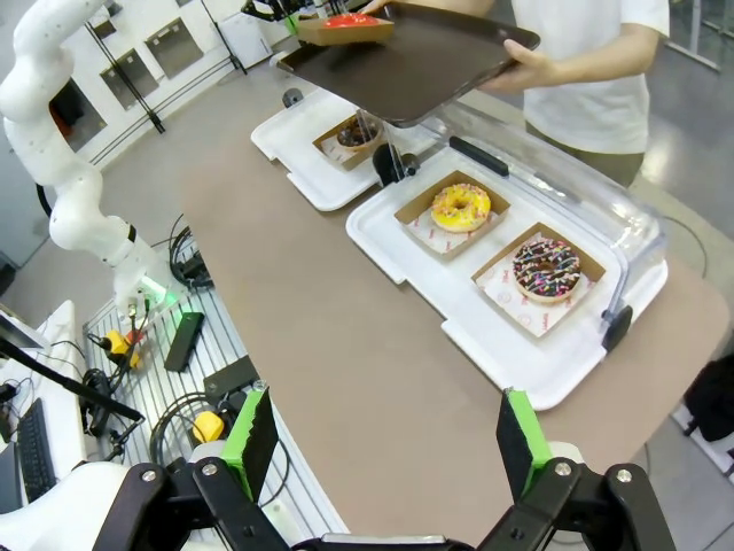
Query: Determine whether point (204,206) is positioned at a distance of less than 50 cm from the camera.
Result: No.
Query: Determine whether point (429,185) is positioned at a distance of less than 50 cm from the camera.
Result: No.
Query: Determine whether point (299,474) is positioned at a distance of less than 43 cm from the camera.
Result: No.
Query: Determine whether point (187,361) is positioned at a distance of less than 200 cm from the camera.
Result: Yes.
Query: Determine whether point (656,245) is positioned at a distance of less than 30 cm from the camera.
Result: No.
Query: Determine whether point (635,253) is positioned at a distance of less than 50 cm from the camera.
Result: Yes.
